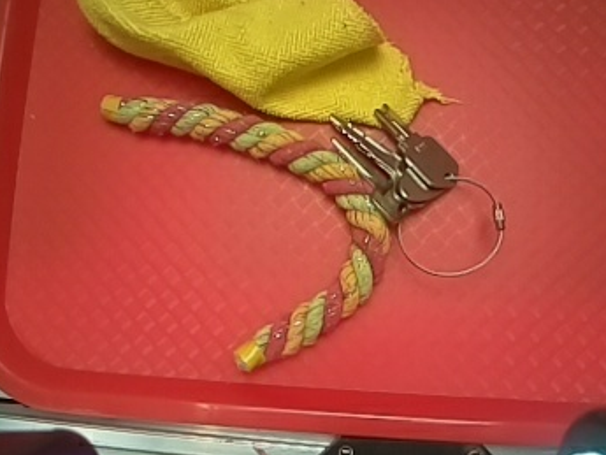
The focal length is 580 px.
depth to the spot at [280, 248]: 0.28 meters
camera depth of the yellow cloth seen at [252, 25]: 0.27 meters
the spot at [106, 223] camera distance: 0.29 meters
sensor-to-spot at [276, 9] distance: 0.27 meters
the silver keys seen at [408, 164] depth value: 0.27 meters
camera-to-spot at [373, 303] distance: 0.28 meters
